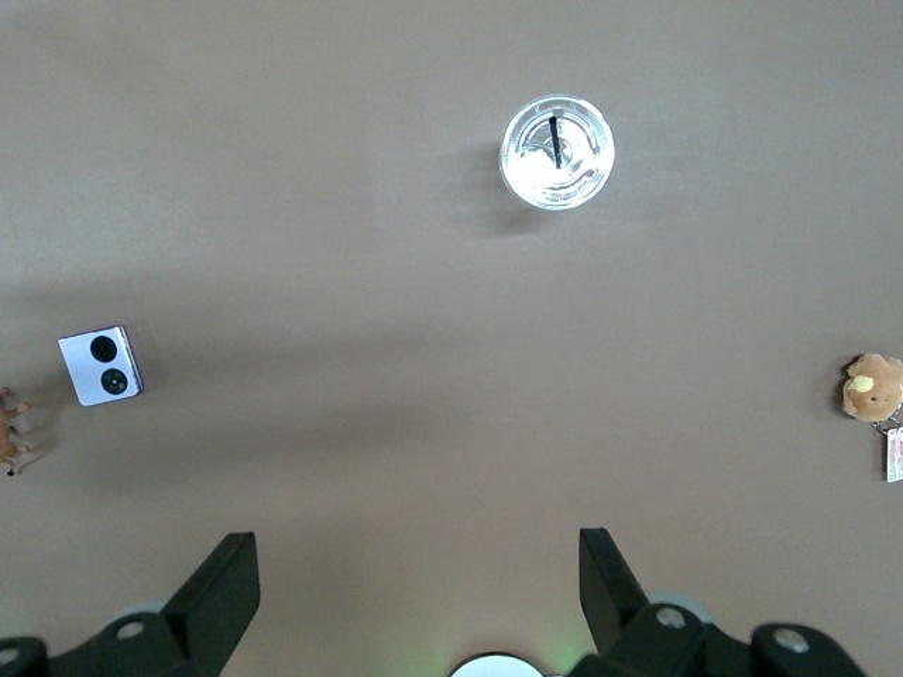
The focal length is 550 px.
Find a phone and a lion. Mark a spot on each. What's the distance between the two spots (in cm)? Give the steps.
Phone: pixel (100, 367), depth: about 63.6 cm
Lion: pixel (6, 432), depth: about 64.3 cm
Difference in the image plane: about 14.1 cm
Depth difference = 64.3 - 63.6 = 0.7 cm
Straight-line distance = sqrt(difference in the image plane^2 + depth difference^2) = sqrt(14.1^2 + 0.7^2) = 14.1 cm
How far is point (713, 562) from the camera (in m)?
0.689
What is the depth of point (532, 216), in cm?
61.8
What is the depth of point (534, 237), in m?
0.622
